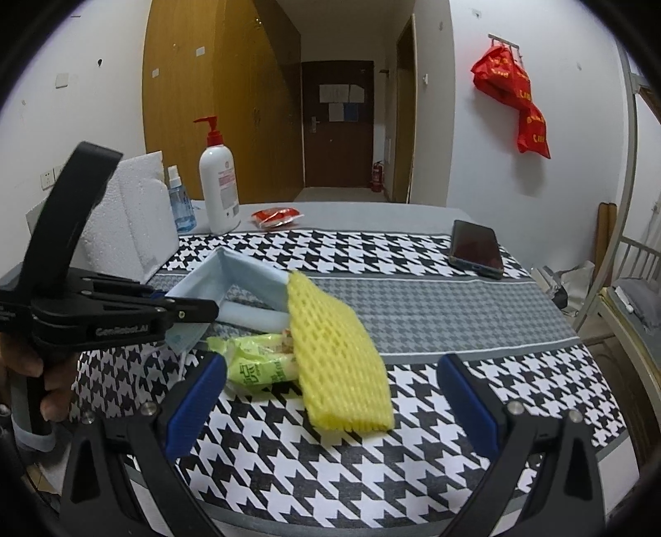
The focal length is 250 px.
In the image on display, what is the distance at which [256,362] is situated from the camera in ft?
0.467

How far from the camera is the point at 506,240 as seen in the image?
4.105 ft

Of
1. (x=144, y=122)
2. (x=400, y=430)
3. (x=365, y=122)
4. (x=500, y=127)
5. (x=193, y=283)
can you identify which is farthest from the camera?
(x=365, y=122)

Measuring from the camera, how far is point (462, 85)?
32.60 inches

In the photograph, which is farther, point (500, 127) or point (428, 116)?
point (428, 116)

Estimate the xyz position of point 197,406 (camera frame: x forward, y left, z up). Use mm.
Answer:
(76, 49, -46)

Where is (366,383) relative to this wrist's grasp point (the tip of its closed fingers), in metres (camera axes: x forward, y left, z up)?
(0.000, -0.018, -0.019)

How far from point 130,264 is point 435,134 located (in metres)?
1.590

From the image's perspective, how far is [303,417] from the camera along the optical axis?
14.3 centimetres

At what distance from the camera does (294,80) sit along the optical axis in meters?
2.534

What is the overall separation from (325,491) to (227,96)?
69.88 inches

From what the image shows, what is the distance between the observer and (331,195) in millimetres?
3368

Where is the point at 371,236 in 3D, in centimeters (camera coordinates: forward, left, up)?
(36.4, -5.9, 6.5)

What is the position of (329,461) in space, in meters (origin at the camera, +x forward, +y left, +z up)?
(0.117, 0.001, -0.103)

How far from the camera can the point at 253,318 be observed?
0.680 ft

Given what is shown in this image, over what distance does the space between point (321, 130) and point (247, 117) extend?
209.6cm

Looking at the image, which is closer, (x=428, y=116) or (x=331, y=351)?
(x=331, y=351)

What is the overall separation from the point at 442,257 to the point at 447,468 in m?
0.261

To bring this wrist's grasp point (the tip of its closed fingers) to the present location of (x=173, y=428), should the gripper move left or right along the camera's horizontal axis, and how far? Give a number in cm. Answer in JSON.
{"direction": "left", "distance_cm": 5.1}

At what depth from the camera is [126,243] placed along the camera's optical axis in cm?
22.6

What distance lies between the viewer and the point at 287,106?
243.8 centimetres

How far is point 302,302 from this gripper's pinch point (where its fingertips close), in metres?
0.041

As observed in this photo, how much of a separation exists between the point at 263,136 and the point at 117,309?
2.237 metres

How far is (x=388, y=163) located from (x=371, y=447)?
3.285 meters

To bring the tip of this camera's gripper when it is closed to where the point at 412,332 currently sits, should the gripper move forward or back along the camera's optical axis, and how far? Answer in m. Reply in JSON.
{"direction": "forward", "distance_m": 0.074}

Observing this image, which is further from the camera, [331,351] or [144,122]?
[144,122]

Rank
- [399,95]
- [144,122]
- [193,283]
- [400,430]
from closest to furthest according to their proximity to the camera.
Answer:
1. [400,430]
2. [193,283]
3. [144,122]
4. [399,95]
